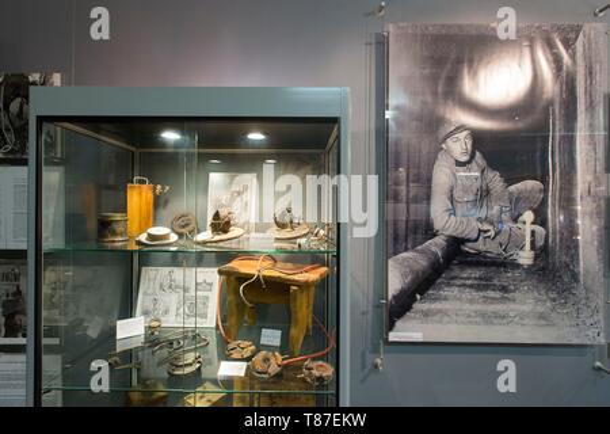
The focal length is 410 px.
> Measure the straight-line distance from the glass display case at (x=186, y=246) to the metal canister at (x=140, y=206).
[1] 0.37 m
[2] 0.23 m
2
> Work out how far pixel (x=590, y=357) is from pixel (x=462, y=50).
[1] 0.17 m
[2] 0.72 m
[3] 0.35 m
[4] 1.45 m
4
> Straight-line distance, pixel (x=556, y=334) to pixel (x=534, y=255)?
[1] 0.23 m
[2] 0.15 m
[3] 0.55 m
[4] 0.35 m
4
> Tell me how far into the scene the glass display case at (x=186, y=246) sits, measured from the camera.
[1] 6.09 m
[2] 1.49 m
[3] 3.01 m
[4] 12.31 m
2
